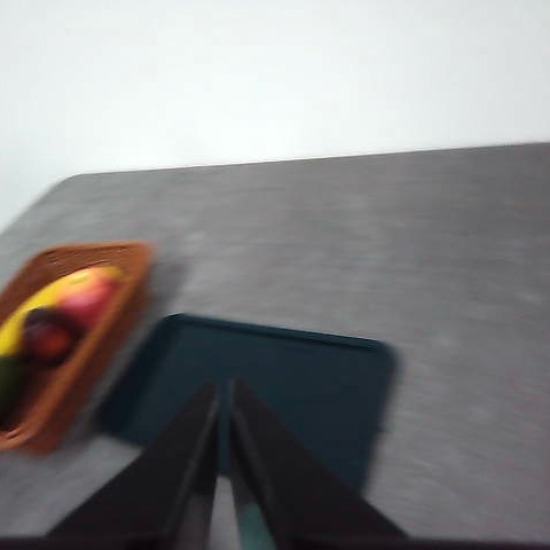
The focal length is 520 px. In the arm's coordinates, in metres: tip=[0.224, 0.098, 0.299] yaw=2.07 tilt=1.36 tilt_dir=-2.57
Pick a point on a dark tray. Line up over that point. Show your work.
Dark tray: pixel (304, 379)
Spot straight below the gripper: below the image
Gap right in the image ~ -0.013 m
Gap up in the image ~ 0.254 m
Image right, in the arm's axes = (cos(yaw), sin(yaw)) = (cos(2.07), sin(2.07)) = (-0.479, 0.878)
Image up, in the arm's axes = (-sin(yaw), cos(yaw)) = (-0.878, -0.479)
Move = gap right * image right + gap up * image up = -0.013 * (-0.479, 0.878) + 0.254 * (-0.878, -0.479) = (-0.217, -0.133) m
Goal = tip + move = (0.224, 0.098) + (-0.217, -0.133) = (0.007, -0.035) m
Length of the move = sqrt((-0.217)**2 + (-0.133)**2) = 0.255 m
Lined up already (within 0.02 m)? 0.255 >= 0.02, so no
